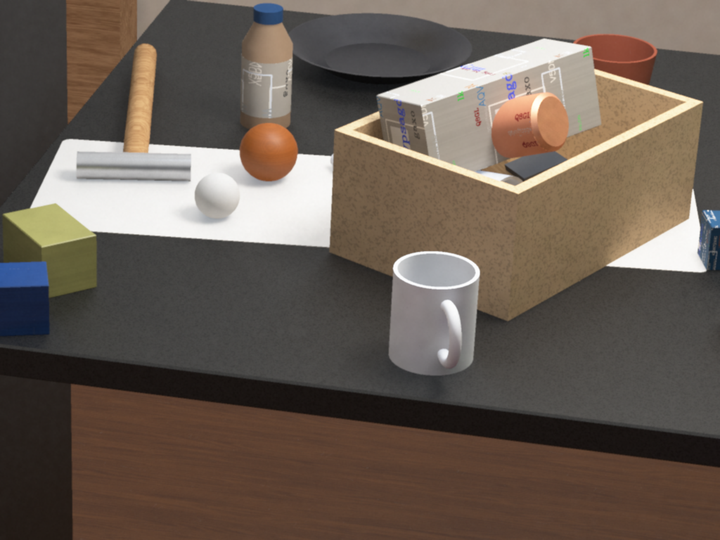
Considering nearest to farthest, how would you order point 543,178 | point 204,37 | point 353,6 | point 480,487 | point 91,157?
point 543,178
point 91,157
point 204,37
point 480,487
point 353,6

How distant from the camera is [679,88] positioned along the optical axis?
2467 mm

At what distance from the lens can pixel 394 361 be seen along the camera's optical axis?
1.851m

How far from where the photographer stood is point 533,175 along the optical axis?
207.6 cm

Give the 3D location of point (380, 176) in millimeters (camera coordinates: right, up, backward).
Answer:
(18, 83, -1971)

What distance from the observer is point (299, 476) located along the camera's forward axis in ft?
11.412

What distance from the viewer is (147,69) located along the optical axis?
237.3 centimetres

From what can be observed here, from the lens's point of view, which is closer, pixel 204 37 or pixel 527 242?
pixel 527 242

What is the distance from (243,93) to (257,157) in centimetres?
16.5

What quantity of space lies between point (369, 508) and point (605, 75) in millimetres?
1390

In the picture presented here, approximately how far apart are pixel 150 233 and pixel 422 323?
35.2 centimetres

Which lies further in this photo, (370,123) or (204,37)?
(204,37)

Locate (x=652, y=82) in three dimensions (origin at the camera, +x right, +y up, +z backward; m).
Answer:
(0.324, 0.208, -2.479)

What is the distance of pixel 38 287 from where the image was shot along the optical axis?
1.850m

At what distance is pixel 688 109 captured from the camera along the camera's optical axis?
2.074 metres

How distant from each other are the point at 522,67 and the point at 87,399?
1.804 metres

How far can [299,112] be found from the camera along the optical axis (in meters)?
2.352
